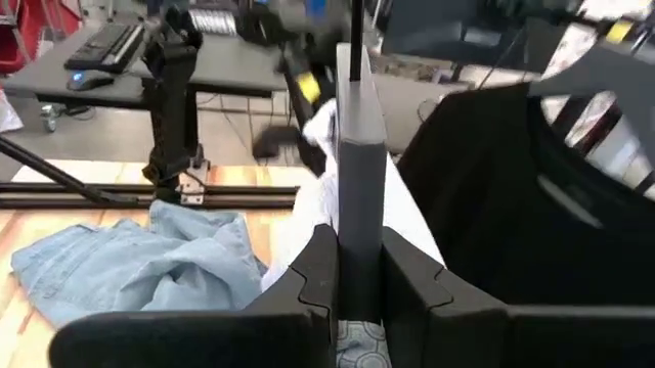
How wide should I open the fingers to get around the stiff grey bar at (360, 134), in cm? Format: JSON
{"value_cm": 1}

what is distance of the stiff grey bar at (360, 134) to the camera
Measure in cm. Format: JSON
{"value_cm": 8}

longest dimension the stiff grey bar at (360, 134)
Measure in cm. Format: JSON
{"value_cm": 7}

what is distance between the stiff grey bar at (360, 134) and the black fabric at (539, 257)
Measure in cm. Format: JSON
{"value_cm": 39}

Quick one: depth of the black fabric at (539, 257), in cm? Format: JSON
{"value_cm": 38}

